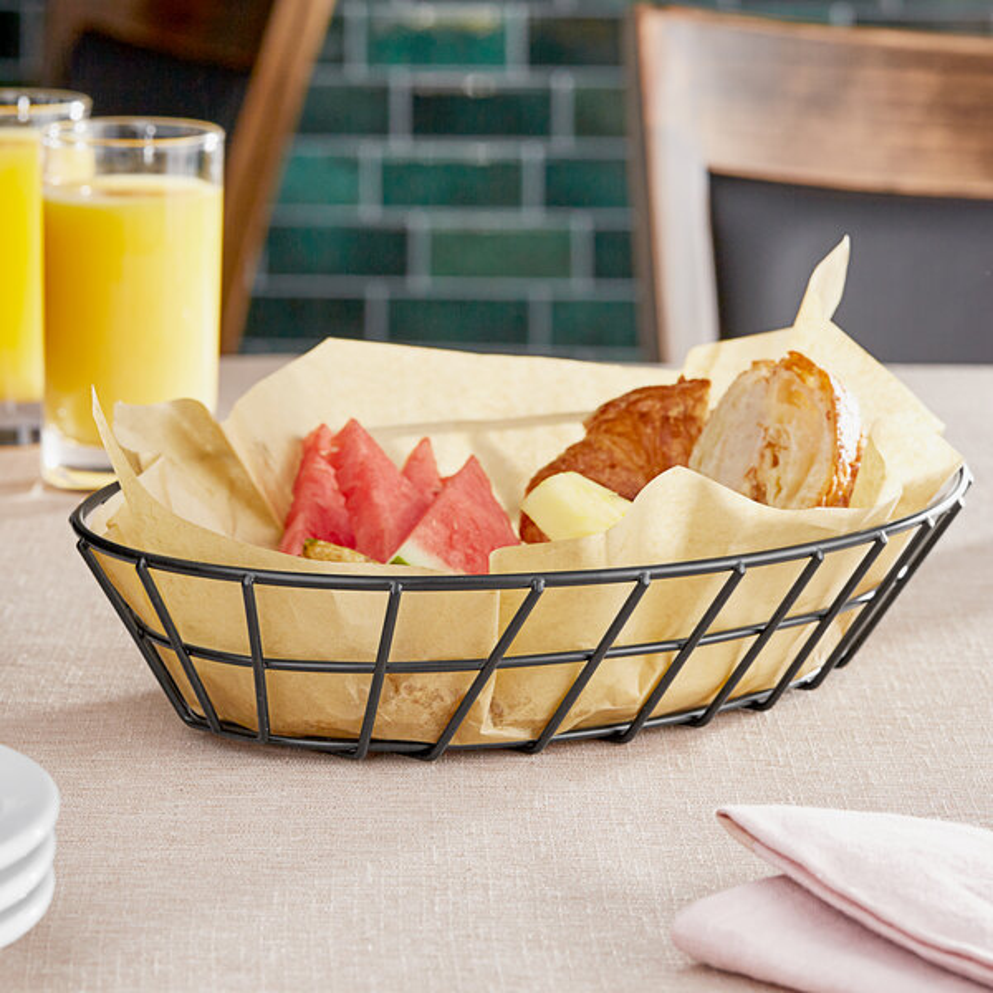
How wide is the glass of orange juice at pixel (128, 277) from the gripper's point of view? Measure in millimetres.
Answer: About 64 mm across.
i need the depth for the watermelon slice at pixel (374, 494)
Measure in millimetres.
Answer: Estimated at 718 mm.
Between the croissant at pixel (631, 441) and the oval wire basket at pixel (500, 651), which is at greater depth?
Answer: the croissant
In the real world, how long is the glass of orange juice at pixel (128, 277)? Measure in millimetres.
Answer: That's around 137 mm.
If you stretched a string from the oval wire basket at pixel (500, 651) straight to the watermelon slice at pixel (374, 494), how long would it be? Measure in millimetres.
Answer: 128 mm or so.
